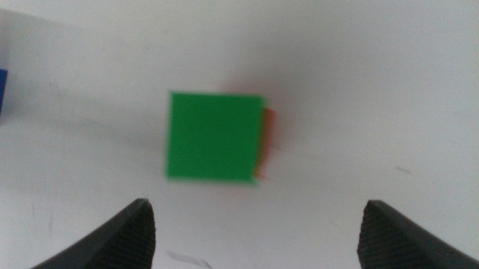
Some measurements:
**can u tell if the green cube at pixel (215, 119) is left or right of gripper
Answer in JSON.**
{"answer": "left"}

**Does the TCP fall short of the green cube at pixel (215, 119) after 0.02 metres along its heading? Answer in JSON.**
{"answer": true}

